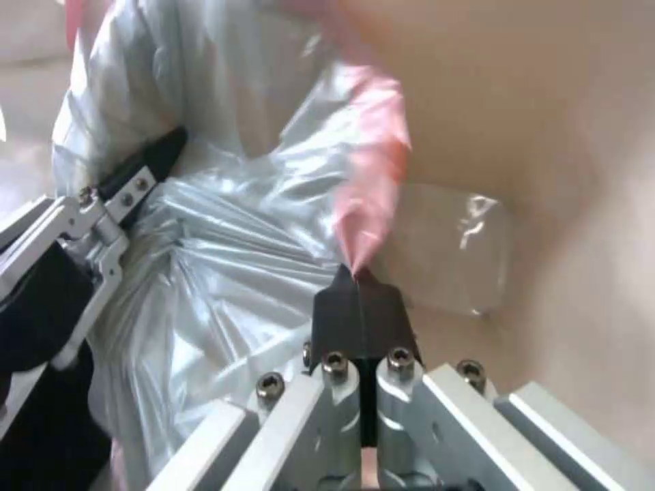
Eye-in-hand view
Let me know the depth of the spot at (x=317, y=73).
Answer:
16.8 cm
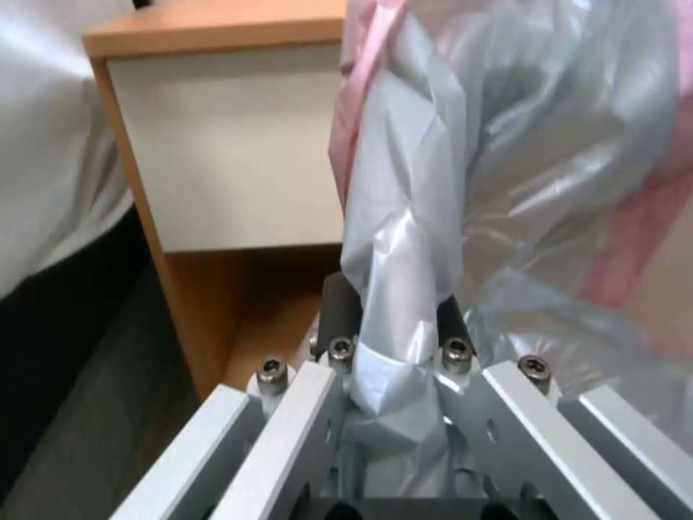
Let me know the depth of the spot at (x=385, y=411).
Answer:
9.3 cm
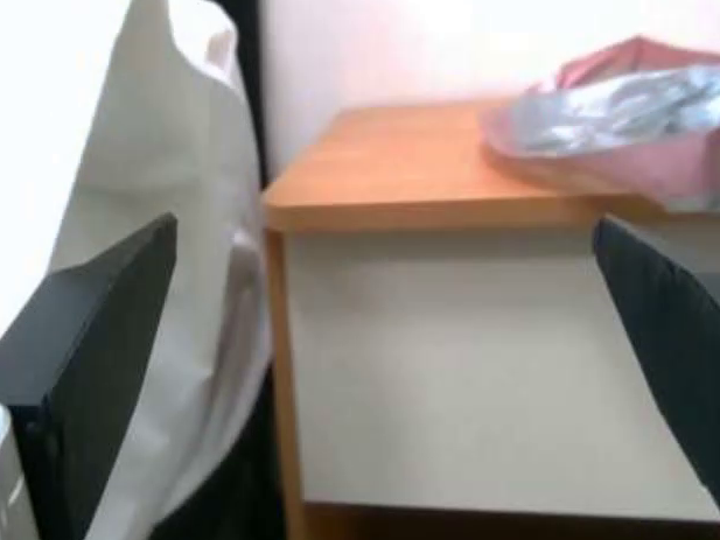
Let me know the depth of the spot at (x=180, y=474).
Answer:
36.0 cm
